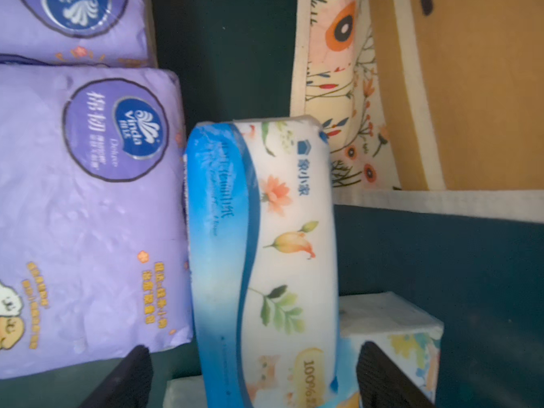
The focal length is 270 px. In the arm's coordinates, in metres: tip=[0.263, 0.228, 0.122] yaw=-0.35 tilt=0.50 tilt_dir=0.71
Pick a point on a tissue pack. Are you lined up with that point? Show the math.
Tissue pack: at (263, 273)
Where the gripper would land: (233, 335)
Gap right in the image ≈ 0.012 m
Gap up in the image ≈ 0.026 m
Image right, in the arm's axes = (cos(yaw), sin(yaw)) = (cos(-0.35), sin(-0.35)) = (0.939, -0.343)
Image up, in the arm's axes = (-sin(yaw), cos(yaw)) = (0.343, 0.939)
Move = gap right * image right + gap up * image up = 0.012 * (0.939, -0.343) + 0.026 * (0.343, 0.939) = (0.020, 0.020) m
Target = tip + move = (0.263, 0.228) + (0.020, 0.020) = (0.283, 0.248) m
Length of the move = sqrt(0.020^2 + 0.020^2) = 0.028 m
Lined up (within 0.02 m)? 0.028 >= 0.02, so no
